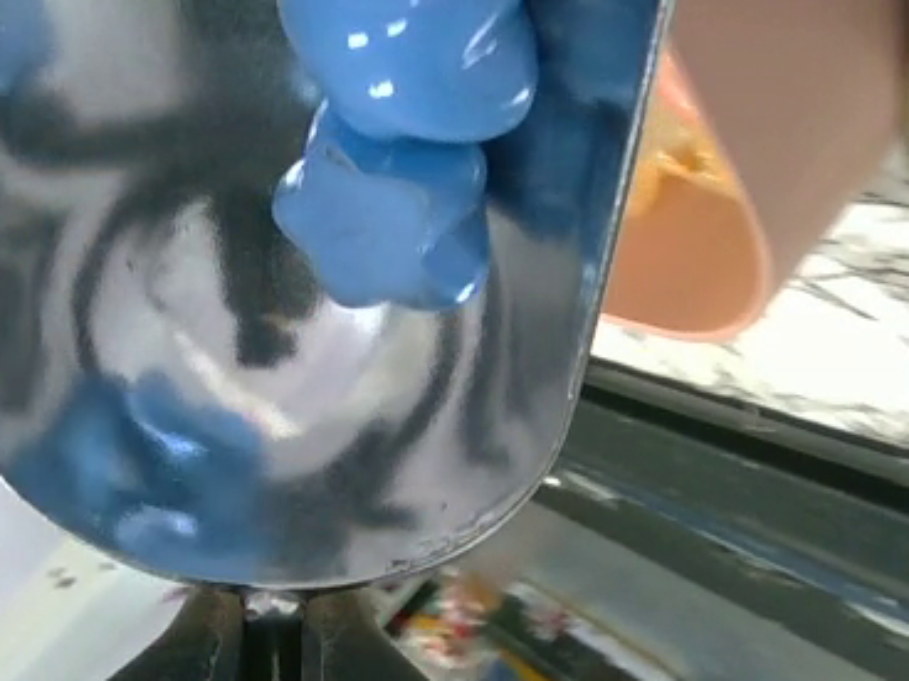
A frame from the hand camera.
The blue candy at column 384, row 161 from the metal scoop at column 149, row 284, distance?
That's roughly 2.7 centimetres.
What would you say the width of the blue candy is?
I'd estimate 2.1 centimetres.
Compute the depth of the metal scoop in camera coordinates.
Somewhere near 9.8 centimetres.
